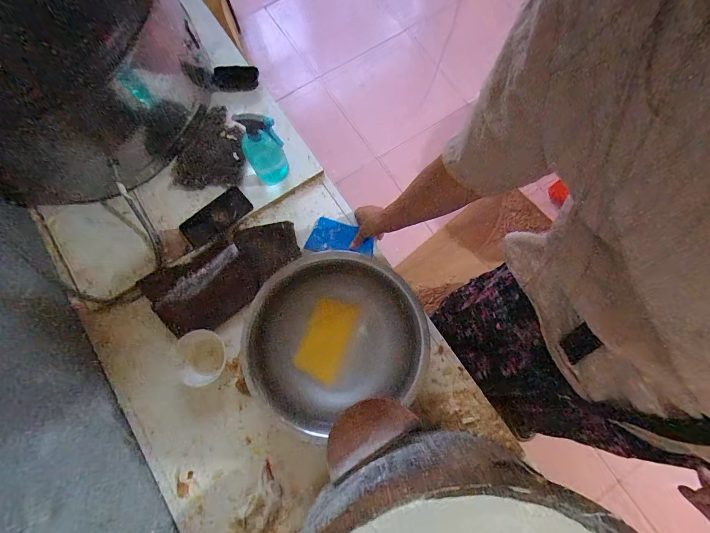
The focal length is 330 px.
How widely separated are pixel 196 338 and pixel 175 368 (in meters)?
0.071

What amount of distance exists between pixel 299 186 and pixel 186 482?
0.658 metres

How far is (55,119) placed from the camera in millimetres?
603

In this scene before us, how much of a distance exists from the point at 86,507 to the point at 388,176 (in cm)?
138.2

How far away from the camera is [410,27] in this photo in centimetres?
149.2

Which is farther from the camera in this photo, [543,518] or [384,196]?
[384,196]

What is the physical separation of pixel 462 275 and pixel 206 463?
1024mm

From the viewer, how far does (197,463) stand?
662mm

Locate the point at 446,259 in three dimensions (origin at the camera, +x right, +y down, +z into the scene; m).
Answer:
(0.365, -0.028, 1.311)

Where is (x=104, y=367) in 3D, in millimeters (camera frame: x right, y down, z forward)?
(-530, 214, 697)

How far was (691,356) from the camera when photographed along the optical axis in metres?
0.262

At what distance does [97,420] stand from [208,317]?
265 mm

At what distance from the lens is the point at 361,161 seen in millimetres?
1422

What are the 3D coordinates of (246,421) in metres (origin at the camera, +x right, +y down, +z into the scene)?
(-0.225, 0.321, 0.681)

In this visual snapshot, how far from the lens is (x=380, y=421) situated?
582mm

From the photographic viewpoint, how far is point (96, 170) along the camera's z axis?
0.694m

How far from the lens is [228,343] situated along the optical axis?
68.4 cm

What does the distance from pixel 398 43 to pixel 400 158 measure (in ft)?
1.839

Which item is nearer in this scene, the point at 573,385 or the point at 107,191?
the point at 573,385

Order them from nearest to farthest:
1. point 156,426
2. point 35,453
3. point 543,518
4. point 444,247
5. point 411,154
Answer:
1. point 543,518
2. point 35,453
3. point 156,426
4. point 444,247
5. point 411,154

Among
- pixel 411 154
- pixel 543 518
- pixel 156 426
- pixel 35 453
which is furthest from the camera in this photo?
pixel 411 154

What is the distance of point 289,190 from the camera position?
770 mm

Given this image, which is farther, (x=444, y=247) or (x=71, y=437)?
(x=444, y=247)
